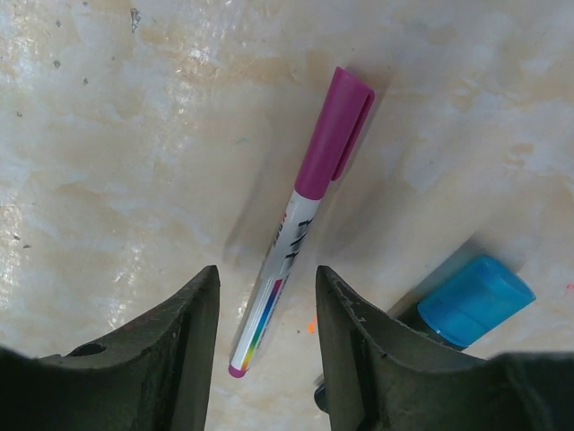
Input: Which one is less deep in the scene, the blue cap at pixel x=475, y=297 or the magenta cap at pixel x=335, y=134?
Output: the magenta cap
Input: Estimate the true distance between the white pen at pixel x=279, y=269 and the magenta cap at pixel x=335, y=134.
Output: 5.8 cm
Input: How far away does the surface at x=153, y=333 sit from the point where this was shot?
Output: 8.0 cm
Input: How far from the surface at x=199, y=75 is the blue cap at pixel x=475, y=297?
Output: 12.3 cm
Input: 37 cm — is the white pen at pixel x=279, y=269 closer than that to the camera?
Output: yep
